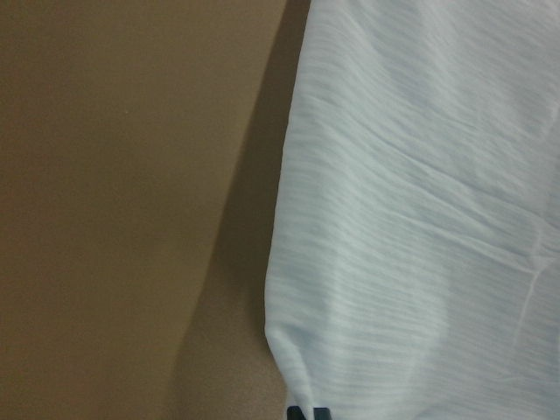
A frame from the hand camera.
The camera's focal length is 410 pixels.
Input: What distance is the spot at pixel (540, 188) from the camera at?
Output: 22.9 cm
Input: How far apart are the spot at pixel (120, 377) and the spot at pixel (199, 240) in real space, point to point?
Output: 7.2 cm
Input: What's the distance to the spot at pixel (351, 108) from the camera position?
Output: 20.5 cm
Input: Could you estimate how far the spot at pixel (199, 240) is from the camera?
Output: 19.2 cm
